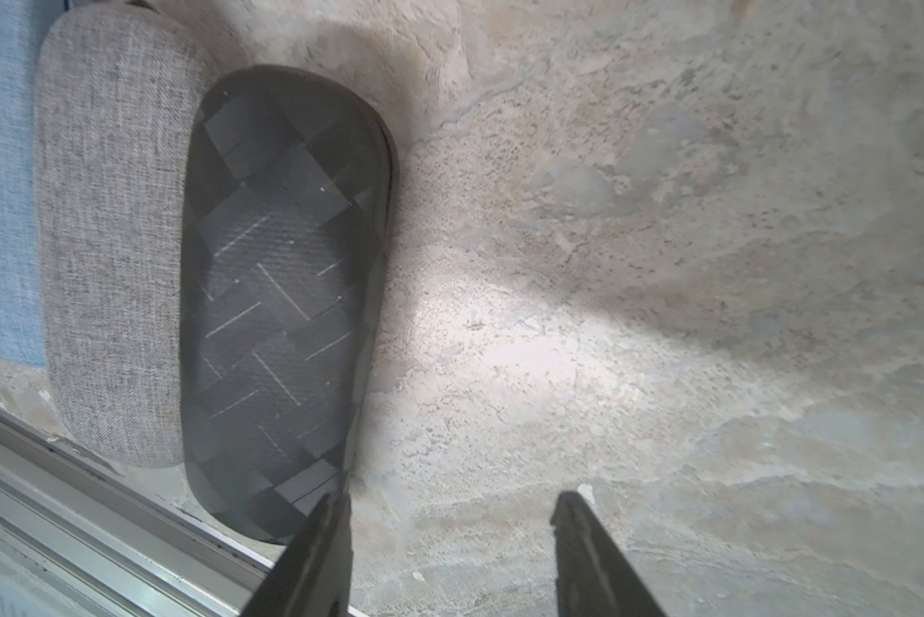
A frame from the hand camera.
(1) Estimate depth: the grey fabric case located at (125, 77). Round it.
Solution: 14 cm.
(2) In the wrist camera's image, what's the vertical gap between the grey fabric case located at (125, 77) and the gripper's pointing direction? Round it.
Solution: Up: 7 cm.
(3) How should I move, left or right, to get my gripper in line with the grey fabric case located at (125, 77)?
Solution: Left.
